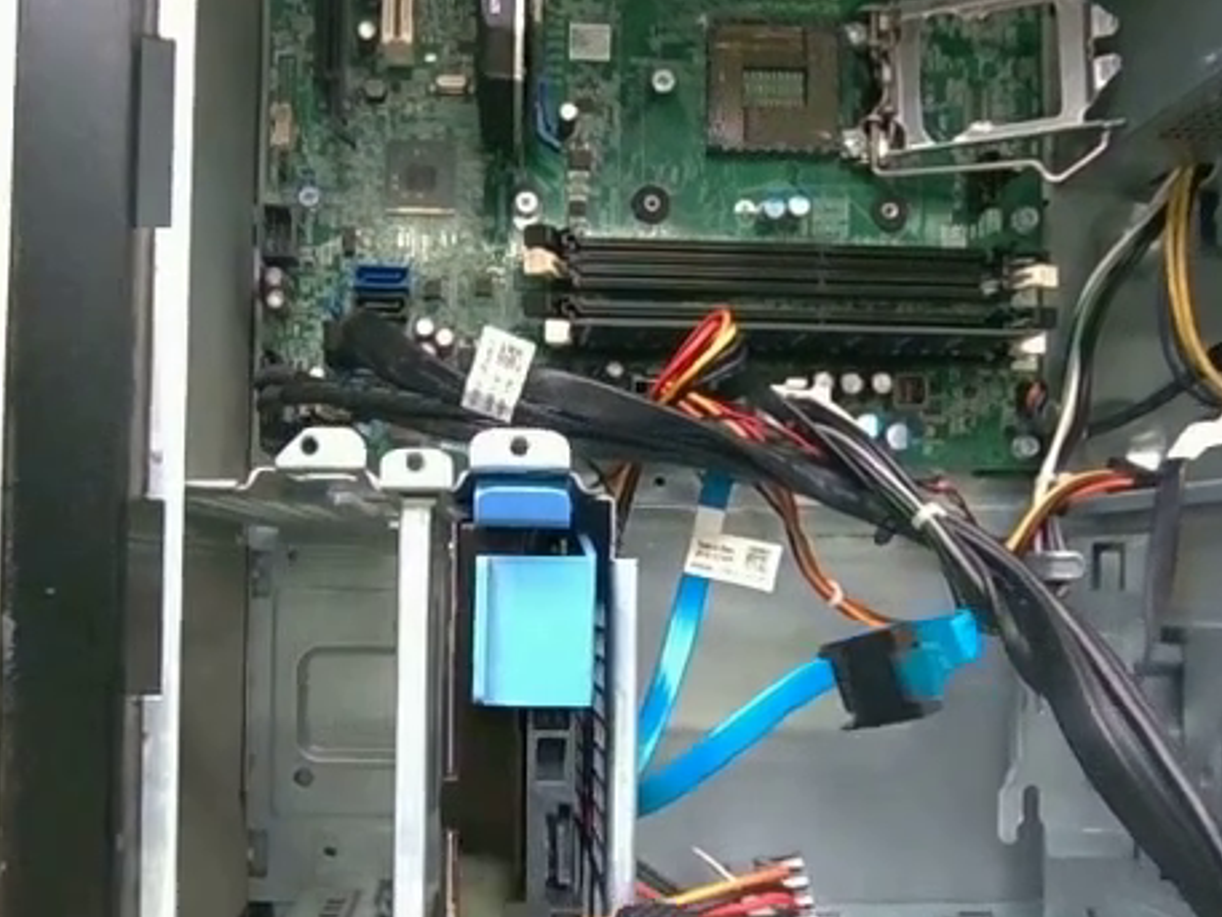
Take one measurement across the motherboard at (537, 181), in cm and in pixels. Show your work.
True size ≈ 24.2 cm
Opposite edges: (266, 181), (1041, 181)
Apparent size = 1041 - 266 = 775 px
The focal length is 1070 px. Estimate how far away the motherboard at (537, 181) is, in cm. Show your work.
Distance from the camera = focal length × true size / apparent size = 1070 × 24.2 / 775 = 33.4 cm
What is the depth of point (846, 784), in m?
0.34
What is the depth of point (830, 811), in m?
0.34
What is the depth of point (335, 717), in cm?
33.5
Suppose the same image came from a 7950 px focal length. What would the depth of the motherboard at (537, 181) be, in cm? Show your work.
Distance from the camera = focal length × true size / apparent size = 7950 × 24.2 / 775 = 248.2 cm
